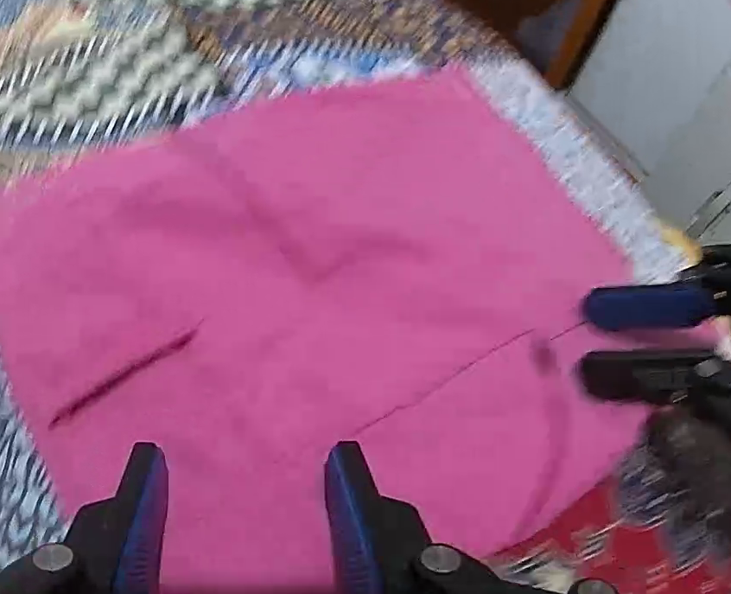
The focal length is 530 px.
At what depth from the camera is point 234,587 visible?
11.5cm

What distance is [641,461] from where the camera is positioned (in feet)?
0.546

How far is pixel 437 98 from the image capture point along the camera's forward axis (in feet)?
1.005

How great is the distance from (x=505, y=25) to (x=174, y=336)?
6.941 ft

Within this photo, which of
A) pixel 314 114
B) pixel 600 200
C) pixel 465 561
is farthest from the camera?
pixel 600 200

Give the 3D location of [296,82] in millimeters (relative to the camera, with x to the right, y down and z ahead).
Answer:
(-40, -140, 326)

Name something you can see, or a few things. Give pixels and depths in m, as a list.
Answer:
- patchwork-covered bed (107, 28): 0.310 m

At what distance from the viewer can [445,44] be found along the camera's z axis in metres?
0.418

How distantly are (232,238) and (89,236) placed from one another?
1.97 inches

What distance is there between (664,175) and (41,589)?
119.6cm

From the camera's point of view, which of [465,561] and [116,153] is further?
[116,153]

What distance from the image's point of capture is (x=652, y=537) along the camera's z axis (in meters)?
0.144

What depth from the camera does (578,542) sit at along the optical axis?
139mm

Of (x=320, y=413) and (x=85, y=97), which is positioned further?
(x=85, y=97)

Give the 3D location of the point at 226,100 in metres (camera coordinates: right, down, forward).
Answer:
(-0.078, -0.118, 0.293)

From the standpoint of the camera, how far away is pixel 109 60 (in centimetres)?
28.1

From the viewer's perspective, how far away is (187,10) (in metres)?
0.372

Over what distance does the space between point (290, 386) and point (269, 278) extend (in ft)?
0.130
